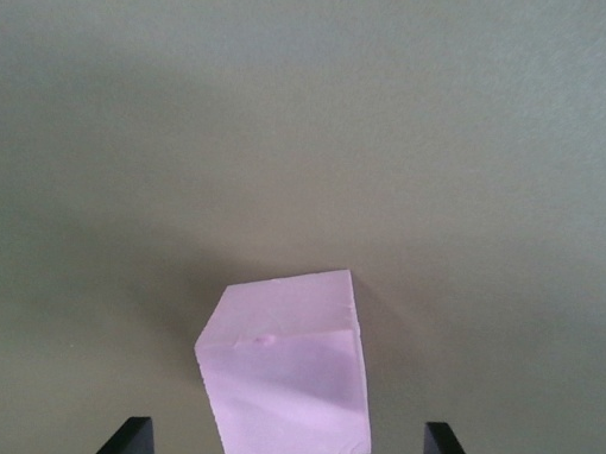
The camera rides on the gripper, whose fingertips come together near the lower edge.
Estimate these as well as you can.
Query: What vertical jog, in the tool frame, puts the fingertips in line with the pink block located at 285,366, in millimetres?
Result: 26mm up
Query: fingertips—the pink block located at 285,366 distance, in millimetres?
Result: 27mm
